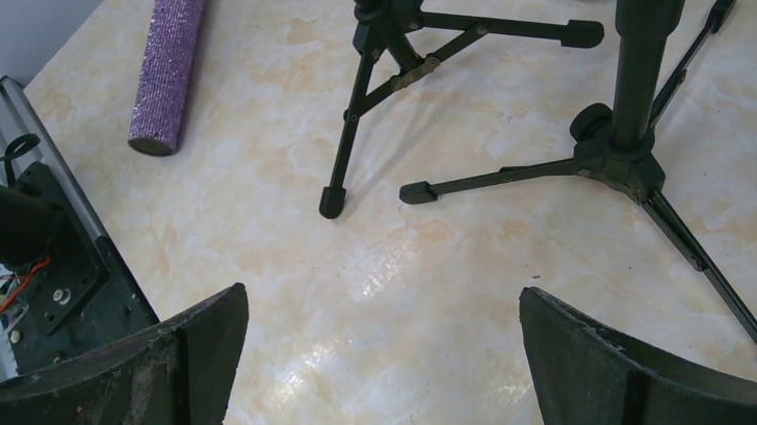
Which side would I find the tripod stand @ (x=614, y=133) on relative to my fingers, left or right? Right
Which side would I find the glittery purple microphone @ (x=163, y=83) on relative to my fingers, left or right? Left
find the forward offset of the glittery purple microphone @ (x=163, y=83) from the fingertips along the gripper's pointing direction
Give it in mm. 266 millimetres
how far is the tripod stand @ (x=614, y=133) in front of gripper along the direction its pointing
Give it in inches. 3.2 inches
